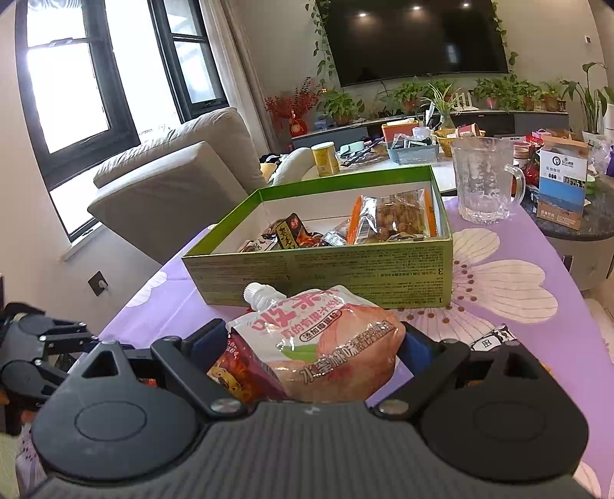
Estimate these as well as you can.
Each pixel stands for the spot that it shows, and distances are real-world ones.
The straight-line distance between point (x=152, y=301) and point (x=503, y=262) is 0.459 meters.
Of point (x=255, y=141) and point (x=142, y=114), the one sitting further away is point (x=255, y=141).
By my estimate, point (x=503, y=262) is 0.253 meters from the camera.
